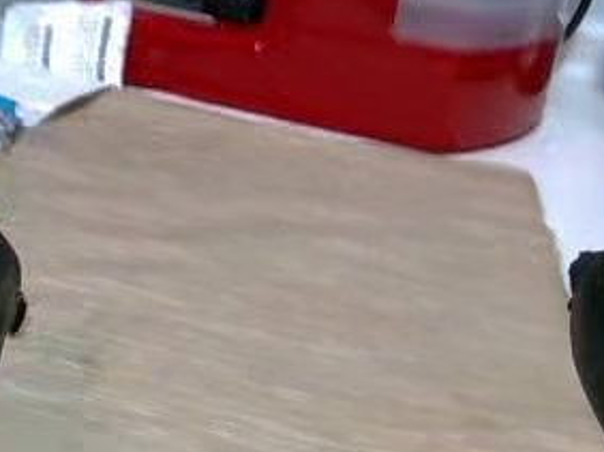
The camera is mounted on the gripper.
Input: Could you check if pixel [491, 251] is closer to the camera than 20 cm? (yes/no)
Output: No
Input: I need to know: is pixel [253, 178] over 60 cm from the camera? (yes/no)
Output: No
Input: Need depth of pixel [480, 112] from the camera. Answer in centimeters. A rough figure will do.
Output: 44 cm
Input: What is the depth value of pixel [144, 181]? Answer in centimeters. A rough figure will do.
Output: 35 cm
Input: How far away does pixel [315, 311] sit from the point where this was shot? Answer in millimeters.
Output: 272 mm
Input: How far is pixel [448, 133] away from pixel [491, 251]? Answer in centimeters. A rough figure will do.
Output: 11 cm
